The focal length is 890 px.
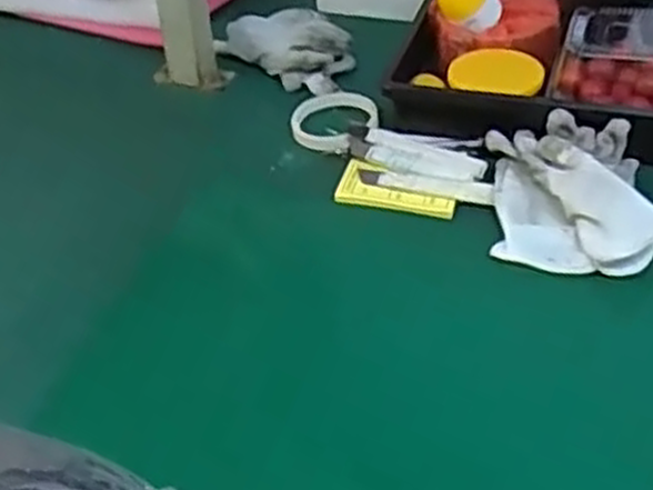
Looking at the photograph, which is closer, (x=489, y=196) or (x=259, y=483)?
(x=259, y=483)

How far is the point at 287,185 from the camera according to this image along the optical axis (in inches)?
32.87

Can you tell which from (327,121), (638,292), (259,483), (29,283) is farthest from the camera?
(327,121)

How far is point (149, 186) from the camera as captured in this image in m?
0.850

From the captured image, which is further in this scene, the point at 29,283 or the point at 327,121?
the point at 327,121

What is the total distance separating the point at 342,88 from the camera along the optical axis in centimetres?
96.8

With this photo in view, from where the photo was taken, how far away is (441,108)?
0.866 metres

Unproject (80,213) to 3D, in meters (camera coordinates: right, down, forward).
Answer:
(-0.227, -0.029, 0.817)

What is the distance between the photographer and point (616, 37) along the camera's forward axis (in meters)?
0.951

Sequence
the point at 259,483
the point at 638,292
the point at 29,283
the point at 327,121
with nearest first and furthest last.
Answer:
the point at 259,483 → the point at 638,292 → the point at 29,283 → the point at 327,121

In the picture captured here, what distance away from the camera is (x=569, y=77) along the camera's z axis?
2.729 ft

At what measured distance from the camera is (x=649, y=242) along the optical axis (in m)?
0.710

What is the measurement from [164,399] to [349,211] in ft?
0.858

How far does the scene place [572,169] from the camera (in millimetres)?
774

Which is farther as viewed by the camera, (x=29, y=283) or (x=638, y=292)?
(x=29, y=283)

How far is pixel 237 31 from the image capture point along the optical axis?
1024 millimetres

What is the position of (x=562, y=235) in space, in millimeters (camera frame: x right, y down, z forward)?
(194, -8, 737)

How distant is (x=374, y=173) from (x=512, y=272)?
0.564ft

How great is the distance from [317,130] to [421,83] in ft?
0.373

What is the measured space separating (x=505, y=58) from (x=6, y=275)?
1.660 feet

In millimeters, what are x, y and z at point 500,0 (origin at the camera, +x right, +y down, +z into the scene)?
(184, -259, 949)

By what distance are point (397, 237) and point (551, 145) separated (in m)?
0.165

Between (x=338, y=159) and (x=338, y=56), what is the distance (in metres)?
0.174
